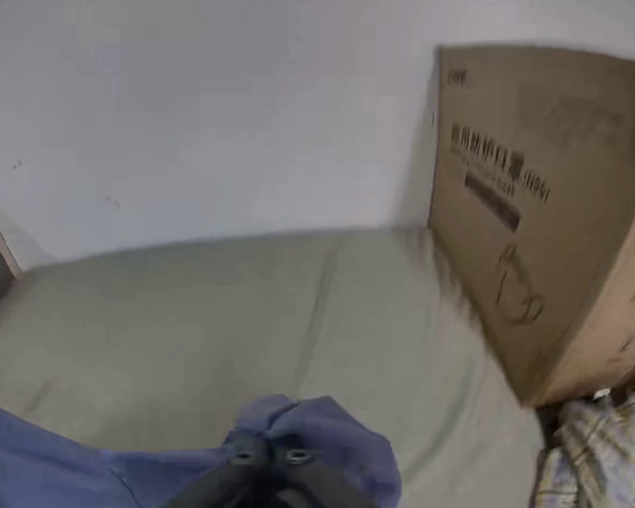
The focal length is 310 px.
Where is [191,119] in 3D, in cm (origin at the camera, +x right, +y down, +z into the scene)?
(-29.2, -34.0, 68.7)

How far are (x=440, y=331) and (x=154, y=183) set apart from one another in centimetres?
77.0

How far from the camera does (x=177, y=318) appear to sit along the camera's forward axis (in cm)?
59.2

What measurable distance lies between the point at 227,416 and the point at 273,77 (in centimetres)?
70.9

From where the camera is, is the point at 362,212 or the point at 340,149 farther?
the point at 362,212

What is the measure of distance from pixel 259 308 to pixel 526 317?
0.475 metres

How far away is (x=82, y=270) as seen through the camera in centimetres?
80.0

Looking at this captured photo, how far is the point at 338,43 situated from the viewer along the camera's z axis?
64.1 cm

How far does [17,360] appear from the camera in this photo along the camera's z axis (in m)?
0.475

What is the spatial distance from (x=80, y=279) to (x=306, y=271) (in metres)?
0.681

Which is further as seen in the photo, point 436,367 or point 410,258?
point 410,258

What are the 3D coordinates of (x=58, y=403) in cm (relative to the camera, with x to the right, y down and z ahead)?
(-47.8, 26.2, 39.4)

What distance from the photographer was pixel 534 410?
1.256 ft

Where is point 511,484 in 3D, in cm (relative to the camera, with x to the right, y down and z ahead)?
(27.8, 28.7, 29.1)

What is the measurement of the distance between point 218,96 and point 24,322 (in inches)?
31.87

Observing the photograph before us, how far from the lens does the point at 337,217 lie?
2.904 ft

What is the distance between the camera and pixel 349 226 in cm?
89.2

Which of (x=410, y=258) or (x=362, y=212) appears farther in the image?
(x=362, y=212)

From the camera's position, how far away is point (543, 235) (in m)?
0.336

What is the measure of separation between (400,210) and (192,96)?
2.067 ft

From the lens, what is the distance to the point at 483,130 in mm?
467
